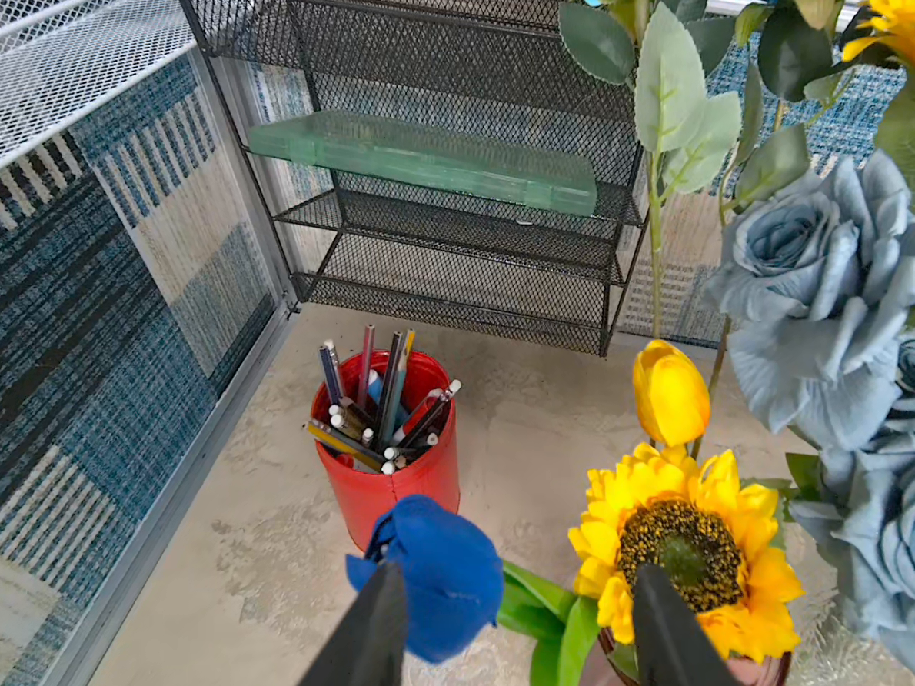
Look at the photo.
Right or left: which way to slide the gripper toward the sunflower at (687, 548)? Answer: right
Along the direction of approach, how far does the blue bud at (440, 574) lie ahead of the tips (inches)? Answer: 0.9
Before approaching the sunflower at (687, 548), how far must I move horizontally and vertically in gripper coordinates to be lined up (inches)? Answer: right 2.5 / down 3.9
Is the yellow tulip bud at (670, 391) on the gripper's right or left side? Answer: right
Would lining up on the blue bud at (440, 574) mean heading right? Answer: No
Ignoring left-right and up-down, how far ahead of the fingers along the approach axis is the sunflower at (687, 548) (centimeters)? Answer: 8.8
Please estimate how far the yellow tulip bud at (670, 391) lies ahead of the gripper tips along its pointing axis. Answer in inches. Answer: 4.8
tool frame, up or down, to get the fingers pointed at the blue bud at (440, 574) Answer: down
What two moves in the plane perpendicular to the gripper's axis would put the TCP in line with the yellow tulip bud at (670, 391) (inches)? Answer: right 2.3 / down 1.9
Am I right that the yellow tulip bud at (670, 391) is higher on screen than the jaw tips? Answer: Yes
